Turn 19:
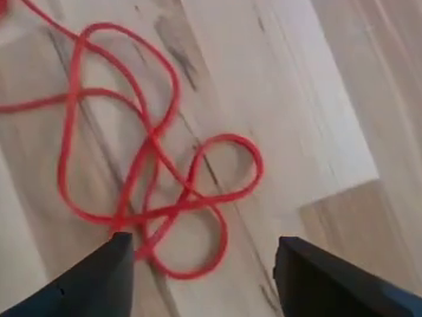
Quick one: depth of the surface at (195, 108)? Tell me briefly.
I'd estimate 14 cm.
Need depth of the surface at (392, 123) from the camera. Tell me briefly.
Roughly 14 cm from the viewpoint.
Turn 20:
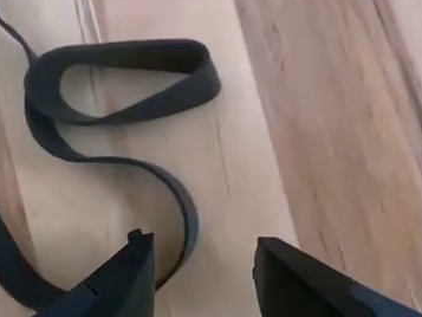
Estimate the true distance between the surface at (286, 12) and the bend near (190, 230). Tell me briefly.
Roughly 7 cm in a straight line.
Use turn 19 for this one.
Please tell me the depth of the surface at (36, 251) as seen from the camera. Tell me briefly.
Looks like 14 cm.
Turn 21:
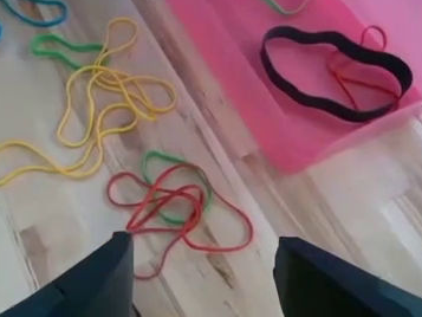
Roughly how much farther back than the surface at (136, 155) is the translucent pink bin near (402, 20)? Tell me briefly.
8 cm behind.
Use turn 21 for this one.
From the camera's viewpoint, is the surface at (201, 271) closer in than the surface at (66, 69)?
Yes.
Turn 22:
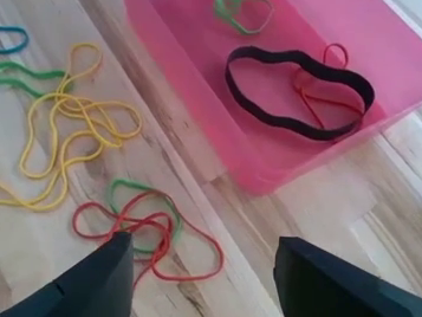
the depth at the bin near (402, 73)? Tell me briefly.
That's 37 cm.
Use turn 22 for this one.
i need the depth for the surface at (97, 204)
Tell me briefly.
About 29 cm from the camera.
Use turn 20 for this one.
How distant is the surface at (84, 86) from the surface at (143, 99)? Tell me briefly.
They're about 2 cm apart.
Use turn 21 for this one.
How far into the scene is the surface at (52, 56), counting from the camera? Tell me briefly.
Roughly 34 cm from the viewpoint.
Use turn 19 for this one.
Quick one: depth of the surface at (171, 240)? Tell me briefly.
Somewhere near 14 cm.
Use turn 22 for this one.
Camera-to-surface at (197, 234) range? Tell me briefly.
Maybe 29 cm.
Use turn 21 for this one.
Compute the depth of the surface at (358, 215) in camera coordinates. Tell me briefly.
It's 32 cm away.
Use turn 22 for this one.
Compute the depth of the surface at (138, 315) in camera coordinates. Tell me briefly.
Maybe 26 cm.
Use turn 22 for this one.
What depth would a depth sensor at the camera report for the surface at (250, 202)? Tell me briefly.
That's 31 cm.
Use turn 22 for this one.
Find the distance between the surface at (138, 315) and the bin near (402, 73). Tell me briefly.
approx 31 cm
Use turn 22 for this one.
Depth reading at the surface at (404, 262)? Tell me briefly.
It's about 31 cm away.
